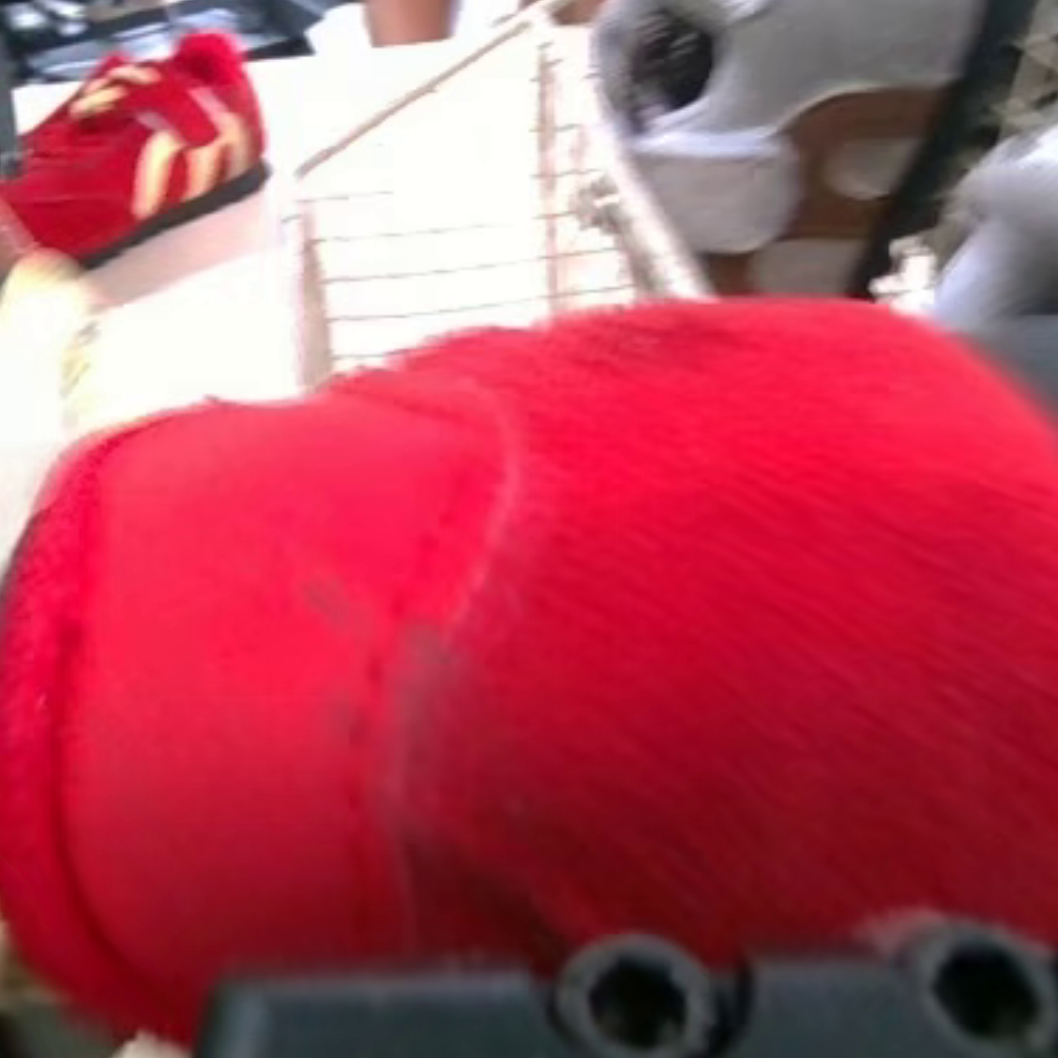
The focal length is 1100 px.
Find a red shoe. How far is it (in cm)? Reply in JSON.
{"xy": [156, 144], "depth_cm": 46.6}
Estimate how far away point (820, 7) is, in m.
0.171
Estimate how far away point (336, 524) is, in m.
0.060
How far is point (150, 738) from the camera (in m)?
0.056
